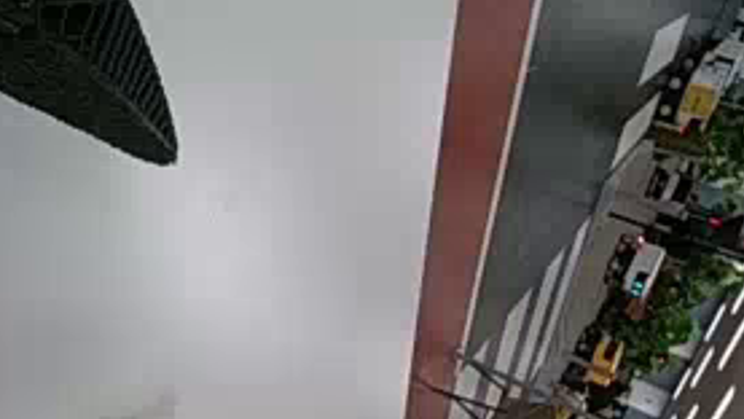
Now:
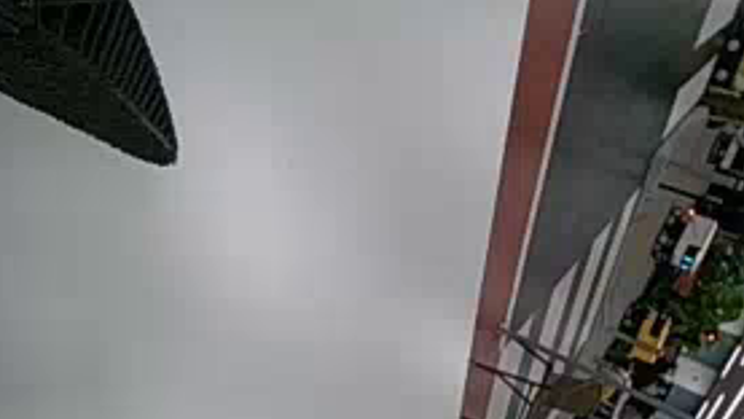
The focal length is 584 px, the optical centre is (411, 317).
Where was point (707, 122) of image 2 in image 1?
[653, 154]
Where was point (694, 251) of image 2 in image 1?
[644, 277]
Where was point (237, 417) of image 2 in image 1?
out of view
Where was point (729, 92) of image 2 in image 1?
[672, 127]
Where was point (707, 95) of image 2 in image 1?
[652, 129]
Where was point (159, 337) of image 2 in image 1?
[100, 363]
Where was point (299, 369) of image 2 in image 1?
[237, 392]
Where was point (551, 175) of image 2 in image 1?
[504, 205]
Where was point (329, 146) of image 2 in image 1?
[261, 191]
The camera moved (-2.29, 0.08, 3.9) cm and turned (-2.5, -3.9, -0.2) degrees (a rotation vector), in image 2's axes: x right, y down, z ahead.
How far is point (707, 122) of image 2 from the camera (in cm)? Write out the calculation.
In image 1: (653, 154)
Lens distortion: small
Without the rotation = (653, 154) rotated by (2.5, 3.9, 0.2) degrees = (705, 121)
Disparity in x = 705 - 707 = -2 px, too small to triangulate
Depth: about 734.6 cm
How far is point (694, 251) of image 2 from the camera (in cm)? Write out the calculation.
In image 1: (644, 277)
Lens distortion: small
Without the rotation = (644, 277) rotated by (2.5, 3.9, 0.2) degrees = (693, 251)
Disparity in x = 693 - 694 = -1 px, too small to triangulate
Depth: about 786.9 cm
